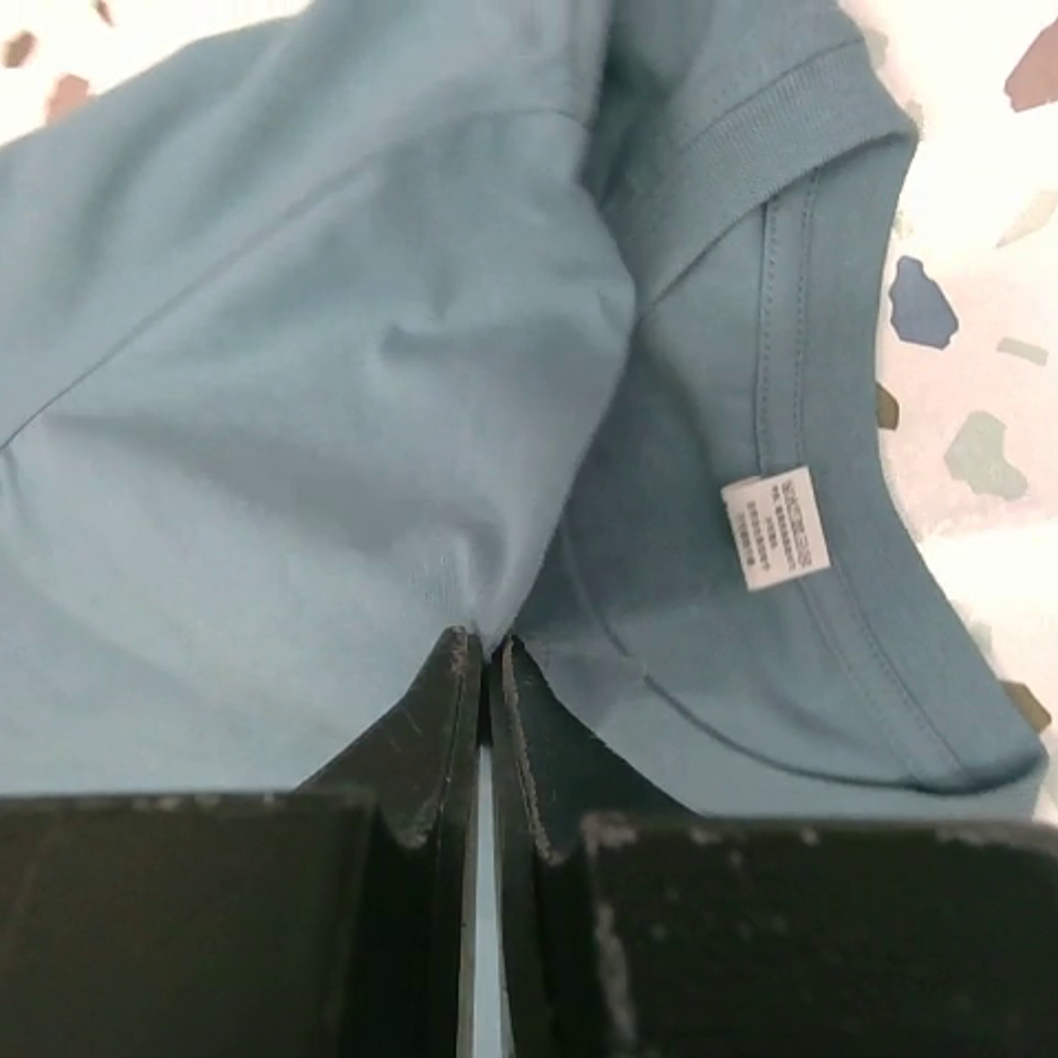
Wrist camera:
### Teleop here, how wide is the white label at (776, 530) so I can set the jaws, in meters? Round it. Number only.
0.02

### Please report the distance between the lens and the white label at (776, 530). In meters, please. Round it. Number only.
0.20

